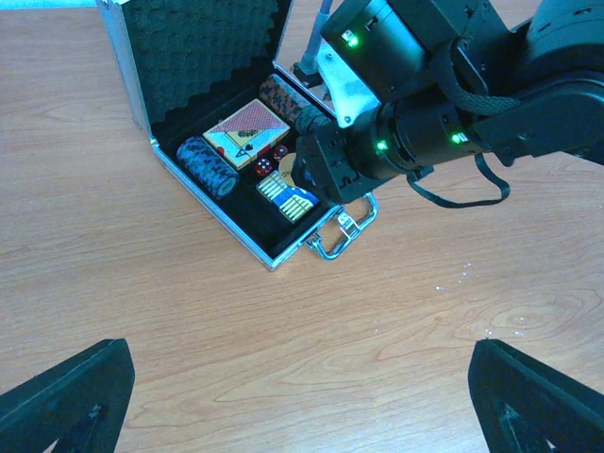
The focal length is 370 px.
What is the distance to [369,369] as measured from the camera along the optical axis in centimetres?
39.4

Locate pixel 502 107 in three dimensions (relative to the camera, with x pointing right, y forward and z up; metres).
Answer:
(0.097, 0.173, 0.057)

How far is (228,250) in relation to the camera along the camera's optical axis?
0.428 meters

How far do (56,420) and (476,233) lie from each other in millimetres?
493

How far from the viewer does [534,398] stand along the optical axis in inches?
2.75

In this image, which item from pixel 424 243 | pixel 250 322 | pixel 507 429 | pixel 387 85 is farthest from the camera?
pixel 424 243

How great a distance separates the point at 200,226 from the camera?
17.15 inches

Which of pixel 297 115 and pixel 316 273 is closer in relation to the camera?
pixel 316 273

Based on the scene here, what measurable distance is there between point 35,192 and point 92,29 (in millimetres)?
273

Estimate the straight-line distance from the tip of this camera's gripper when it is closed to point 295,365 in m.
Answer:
0.312

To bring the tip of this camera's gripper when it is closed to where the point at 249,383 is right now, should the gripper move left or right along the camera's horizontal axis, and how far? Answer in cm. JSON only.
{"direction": "left", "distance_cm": 5.1}

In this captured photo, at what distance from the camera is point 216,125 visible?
0.462m

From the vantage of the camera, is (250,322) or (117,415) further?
(250,322)

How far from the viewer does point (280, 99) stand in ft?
1.561

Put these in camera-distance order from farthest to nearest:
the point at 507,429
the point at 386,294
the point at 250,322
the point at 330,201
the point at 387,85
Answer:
1. the point at 386,294
2. the point at 250,322
3. the point at 330,201
4. the point at 387,85
5. the point at 507,429

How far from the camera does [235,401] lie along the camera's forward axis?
367 millimetres

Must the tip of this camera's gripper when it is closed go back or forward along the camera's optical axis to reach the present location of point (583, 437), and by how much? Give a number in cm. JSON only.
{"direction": "back", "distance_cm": 3.6}

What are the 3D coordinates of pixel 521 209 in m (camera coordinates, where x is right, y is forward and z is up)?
(0.303, 0.498, 0.025)

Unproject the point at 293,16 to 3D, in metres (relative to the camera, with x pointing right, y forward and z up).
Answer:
(-0.007, 0.594, 0.344)

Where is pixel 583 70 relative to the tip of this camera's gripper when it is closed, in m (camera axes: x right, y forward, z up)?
(0.117, 0.055, 0.099)

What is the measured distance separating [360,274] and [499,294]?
0.173 m

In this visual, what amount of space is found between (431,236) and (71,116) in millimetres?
489

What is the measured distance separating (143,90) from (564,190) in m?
0.560

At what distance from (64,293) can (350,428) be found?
0.329m

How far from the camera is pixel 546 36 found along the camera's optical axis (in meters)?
0.161

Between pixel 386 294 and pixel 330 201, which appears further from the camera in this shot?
pixel 386 294

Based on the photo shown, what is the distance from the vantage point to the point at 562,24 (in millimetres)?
158
